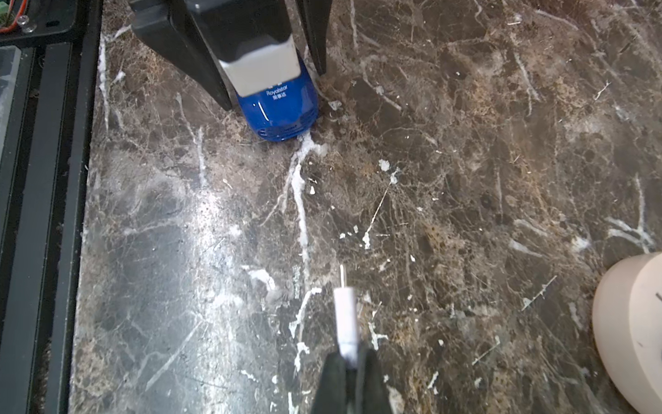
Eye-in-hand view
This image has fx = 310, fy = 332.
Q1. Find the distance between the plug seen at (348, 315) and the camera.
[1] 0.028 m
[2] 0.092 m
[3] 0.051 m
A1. [2]

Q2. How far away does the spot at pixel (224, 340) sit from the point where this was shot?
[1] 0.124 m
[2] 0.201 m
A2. [2]

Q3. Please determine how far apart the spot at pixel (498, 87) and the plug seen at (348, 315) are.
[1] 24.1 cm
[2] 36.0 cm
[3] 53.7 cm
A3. [1]

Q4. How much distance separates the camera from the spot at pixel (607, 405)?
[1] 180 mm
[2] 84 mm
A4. [1]

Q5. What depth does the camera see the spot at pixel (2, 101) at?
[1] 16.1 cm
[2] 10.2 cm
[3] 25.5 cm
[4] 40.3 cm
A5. [3]

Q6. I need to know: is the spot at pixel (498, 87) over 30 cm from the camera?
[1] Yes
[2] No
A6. [2]

